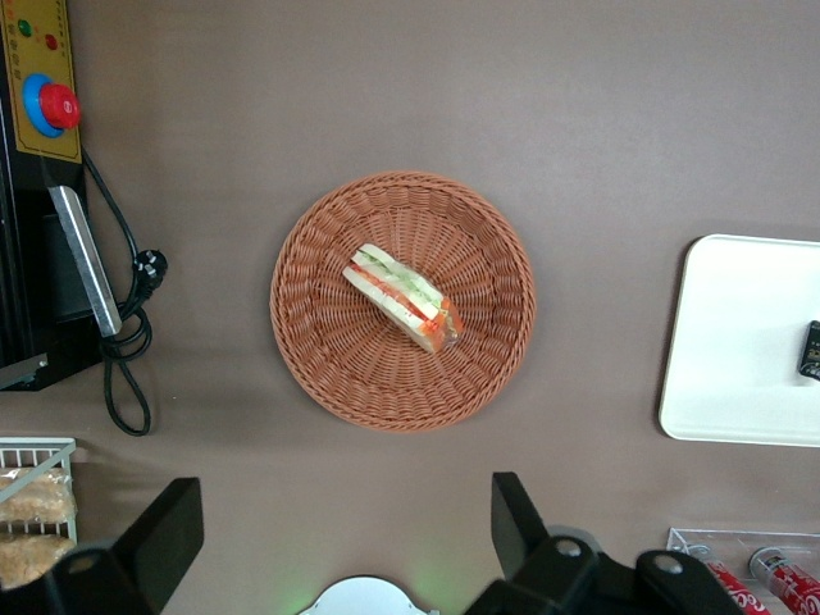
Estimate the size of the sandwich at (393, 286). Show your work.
Real size: about 14.9 cm
Edge pixels: (356, 253), (455, 340)
Size in pixels = sqrt((455 - 356)^2 + (340 - 253)^2) = 132 px
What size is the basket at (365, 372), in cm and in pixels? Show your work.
Real size: about 29.3 cm
Edge pixels: (270, 301), (534, 301)
Size in pixels = 534 - 270 = 264 px
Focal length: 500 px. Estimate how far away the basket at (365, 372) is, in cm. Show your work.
Depth = focal length * real size / size in pixels = 500 * 29.3 / 264 = 55.5 cm
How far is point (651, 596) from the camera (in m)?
0.093
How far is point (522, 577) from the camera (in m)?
0.095
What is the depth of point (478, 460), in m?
0.650
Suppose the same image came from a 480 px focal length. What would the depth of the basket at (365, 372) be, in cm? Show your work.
Depth = focal length * real size / size in pixels = 480 * 29.3 / 264 = 53.3 cm
